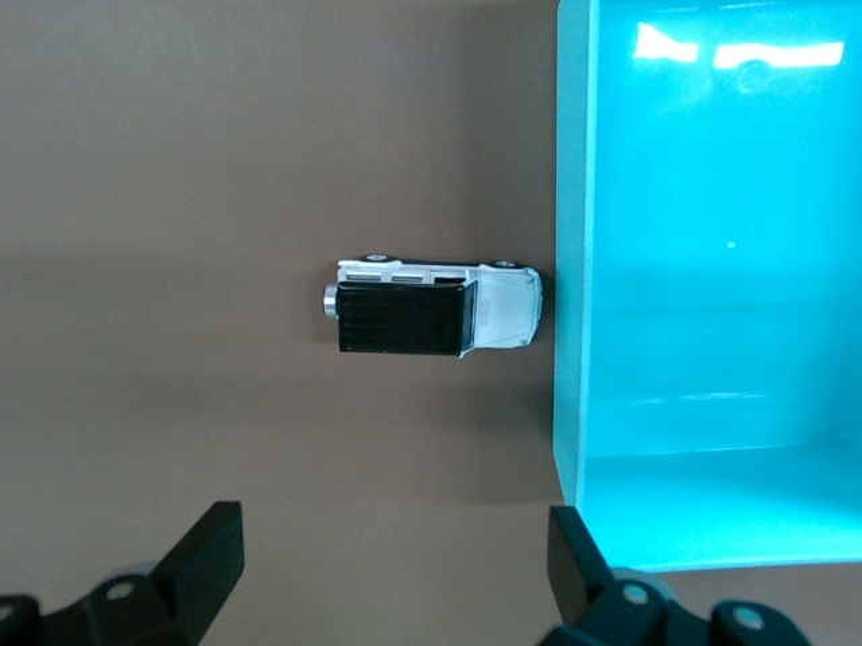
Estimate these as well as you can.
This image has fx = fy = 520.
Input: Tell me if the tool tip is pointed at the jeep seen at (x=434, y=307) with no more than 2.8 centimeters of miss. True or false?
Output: False.
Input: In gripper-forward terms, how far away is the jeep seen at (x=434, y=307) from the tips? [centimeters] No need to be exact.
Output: 14 centimeters.
